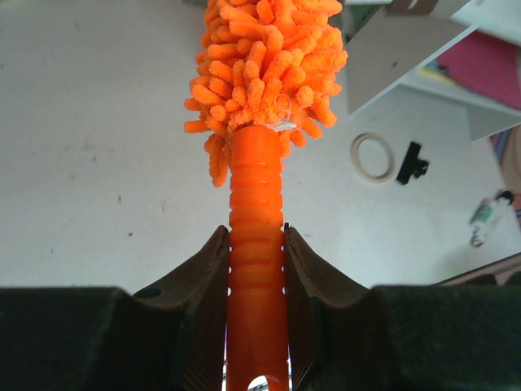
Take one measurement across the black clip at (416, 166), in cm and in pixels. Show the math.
Actual size ≈ 4.4 cm
Edge pixels: (404, 161), (426, 170)
Size in pixels = √((426 - 404)² + (170 - 161)²) = 24 px
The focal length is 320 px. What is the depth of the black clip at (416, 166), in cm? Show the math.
Depth = focal length · actual size / size in pixels = 320 · 4.4 / 24 = 58.7 cm
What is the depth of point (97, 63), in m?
0.45
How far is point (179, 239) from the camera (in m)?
0.43
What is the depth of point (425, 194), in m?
0.61
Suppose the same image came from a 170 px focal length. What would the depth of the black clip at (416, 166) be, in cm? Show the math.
Depth = focal length · actual size / size in pixels = 170 · 4.4 / 24 = 31.2 cm
